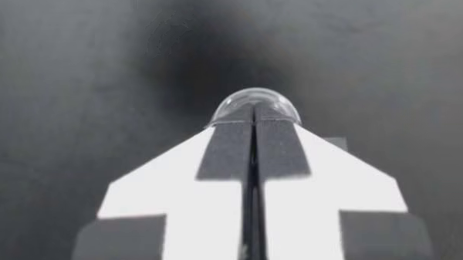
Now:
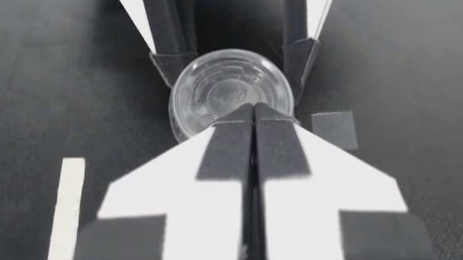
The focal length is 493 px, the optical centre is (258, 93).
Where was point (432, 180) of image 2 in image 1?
[409, 189]
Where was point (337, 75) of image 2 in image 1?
[334, 109]
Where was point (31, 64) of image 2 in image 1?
[99, 104]
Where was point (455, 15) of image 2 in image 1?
[429, 58]
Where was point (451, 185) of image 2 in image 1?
[425, 193]
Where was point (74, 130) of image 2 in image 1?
[134, 154]
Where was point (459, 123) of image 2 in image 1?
[431, 144]
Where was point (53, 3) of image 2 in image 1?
[113, 56]
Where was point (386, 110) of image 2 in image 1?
[373, 135]
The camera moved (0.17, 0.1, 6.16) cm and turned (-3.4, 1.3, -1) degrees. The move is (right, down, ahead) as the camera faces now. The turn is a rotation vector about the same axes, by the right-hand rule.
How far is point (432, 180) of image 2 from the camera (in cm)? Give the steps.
Same point in image 1: (409, 189)
Lens distortion: small
Without the rotation = (409, 189) rotated by (3.4, -1.3, 1) degrees = (394, 161)
Parallax in x = 394 − 432 = -38 px
Pixels from centre = 394 − 258 = 136 px
Depth = (focal length × move right − pixels from centre × move ahead) ÷ parallax = (493 × 0.17 − 136 × 6.16) ÷ (-38) = (83.81 − 837.76) ÷ (-38) = -753.95 ÷ (-38) = 19.8 cm
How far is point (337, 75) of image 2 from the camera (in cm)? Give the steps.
Same point in image 1: (334, 109)
Lens distortion: small
Without the rotation = (334, 109) rotated by (3.4, -1.3, 1) degrees = (323, 81)
Parallax in x = 323 − 337 = -14 px
Pixels from centre = 323 − 258 = 65 px
Depth = (focal length × move right − pixels from centre × move ahead) ÷ parallax = (493 × 0.17 − 65 × 6.16) ÷ (-14) = (83.81 − 400.4) ÷ (-14) = -316.59 ÷ (-14) = 22.6 cm
